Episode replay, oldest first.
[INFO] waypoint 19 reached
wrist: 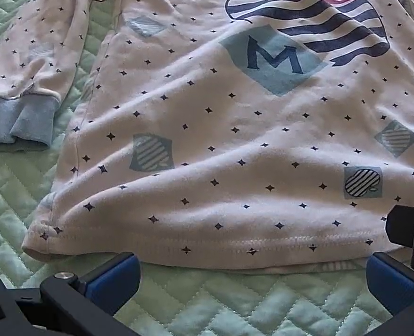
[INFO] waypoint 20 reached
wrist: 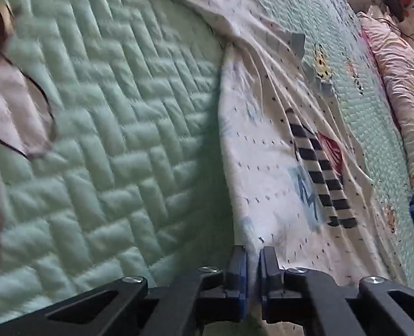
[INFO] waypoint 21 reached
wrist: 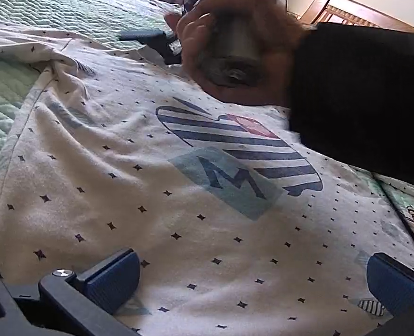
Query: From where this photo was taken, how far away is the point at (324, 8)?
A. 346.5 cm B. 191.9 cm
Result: B
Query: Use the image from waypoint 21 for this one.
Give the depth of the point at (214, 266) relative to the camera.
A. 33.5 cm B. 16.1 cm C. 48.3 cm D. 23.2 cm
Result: B
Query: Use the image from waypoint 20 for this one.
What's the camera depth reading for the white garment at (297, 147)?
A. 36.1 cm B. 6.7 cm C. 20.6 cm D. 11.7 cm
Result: A
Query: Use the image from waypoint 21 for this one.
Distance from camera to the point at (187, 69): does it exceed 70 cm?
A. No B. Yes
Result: A
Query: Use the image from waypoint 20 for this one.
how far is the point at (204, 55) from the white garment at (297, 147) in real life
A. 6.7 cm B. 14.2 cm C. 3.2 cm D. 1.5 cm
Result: B
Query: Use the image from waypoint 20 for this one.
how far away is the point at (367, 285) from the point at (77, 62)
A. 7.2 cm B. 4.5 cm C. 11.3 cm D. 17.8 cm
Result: D
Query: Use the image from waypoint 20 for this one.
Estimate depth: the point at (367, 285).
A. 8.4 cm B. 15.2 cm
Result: A
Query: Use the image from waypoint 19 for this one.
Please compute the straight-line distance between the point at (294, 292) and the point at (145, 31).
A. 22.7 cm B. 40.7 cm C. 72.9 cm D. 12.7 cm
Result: A
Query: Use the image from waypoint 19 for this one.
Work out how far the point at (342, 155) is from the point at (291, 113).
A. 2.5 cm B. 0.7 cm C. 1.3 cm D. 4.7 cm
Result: D
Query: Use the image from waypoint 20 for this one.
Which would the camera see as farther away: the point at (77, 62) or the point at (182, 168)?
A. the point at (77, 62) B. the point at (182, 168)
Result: B
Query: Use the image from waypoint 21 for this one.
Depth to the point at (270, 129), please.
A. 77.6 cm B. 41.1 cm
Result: B
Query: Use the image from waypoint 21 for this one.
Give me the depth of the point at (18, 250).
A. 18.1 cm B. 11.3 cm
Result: B
